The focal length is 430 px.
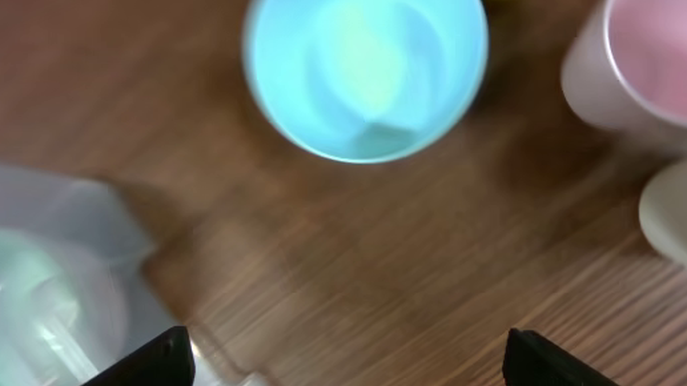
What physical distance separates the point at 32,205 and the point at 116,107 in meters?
0.09

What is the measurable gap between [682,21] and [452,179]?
5.34 inches

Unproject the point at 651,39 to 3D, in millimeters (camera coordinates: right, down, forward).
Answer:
(167, -83, 225)

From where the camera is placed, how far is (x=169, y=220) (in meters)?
0.28

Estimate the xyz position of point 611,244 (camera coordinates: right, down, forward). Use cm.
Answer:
(15.2, 2.9, 23.8)

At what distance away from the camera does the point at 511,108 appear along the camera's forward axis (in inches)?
9.73

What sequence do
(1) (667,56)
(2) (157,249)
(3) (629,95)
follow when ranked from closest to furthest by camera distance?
(3) (629,95), (1) (667,56), (2) (157,249)

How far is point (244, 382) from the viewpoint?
0.903ft

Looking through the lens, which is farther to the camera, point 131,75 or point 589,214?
point 131,75

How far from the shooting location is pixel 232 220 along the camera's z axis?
277mm

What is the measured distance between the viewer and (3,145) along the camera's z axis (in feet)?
1.00

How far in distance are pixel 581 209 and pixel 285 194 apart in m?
0.17

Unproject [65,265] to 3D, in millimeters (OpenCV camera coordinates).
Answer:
(-155, 41, 246)

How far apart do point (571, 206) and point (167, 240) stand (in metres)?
0.25

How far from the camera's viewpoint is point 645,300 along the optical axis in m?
0.23

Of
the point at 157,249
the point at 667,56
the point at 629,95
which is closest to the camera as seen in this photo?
the point at 629,95

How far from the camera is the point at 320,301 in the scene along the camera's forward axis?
26.7cm

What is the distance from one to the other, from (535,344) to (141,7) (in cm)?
30.7

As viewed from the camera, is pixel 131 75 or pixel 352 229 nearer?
pixel 352 229

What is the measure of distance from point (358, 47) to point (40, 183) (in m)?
0.23

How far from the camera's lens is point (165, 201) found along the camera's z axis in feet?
0.93

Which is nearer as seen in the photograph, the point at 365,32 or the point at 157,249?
the point at 365,32

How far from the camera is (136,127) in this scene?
28.8 centimetres
